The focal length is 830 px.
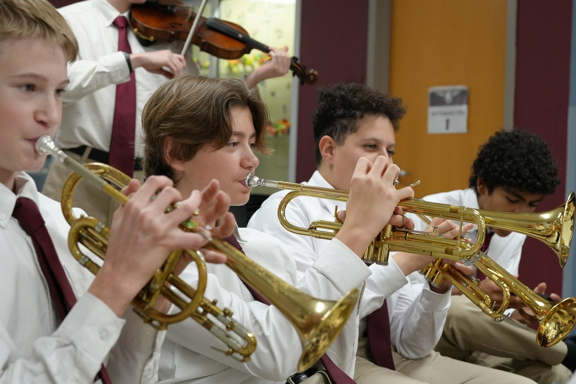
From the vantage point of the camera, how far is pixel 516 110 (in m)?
4.09

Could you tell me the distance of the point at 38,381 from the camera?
105 cm

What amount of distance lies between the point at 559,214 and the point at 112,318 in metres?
1.24

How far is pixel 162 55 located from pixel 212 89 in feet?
3.72

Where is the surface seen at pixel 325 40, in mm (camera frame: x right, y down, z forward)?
(234, -946, 5128)

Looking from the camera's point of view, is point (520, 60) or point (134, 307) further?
point (520, 60)

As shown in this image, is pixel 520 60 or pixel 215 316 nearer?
pixel 215 316

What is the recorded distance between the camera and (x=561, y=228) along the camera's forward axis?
6.36 ft

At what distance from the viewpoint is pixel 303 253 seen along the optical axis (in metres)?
2.06

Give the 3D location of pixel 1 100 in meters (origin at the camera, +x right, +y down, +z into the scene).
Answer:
(-0.40, -0.13, 1.18)

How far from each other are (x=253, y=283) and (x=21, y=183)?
15.7 inches

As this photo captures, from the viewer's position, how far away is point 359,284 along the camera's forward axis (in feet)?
5.06

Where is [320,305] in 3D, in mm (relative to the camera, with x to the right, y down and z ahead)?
(46, 160, 1164)

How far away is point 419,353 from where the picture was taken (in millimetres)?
2256

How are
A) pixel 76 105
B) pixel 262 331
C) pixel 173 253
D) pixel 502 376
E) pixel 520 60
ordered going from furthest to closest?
pixel 520 60, pixel 76 105, pixel 502 376, pixel 262 331, pixel 173 253

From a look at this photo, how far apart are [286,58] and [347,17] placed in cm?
180

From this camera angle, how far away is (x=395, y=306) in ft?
7.63

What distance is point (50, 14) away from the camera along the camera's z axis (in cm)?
124

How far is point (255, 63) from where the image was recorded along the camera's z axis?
5711 millimetres

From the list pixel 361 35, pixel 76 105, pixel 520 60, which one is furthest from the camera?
pixel 361 35

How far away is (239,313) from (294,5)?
13.9ft

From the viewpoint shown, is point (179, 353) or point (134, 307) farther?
point (179, 353)

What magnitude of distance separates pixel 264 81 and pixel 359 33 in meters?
1.02
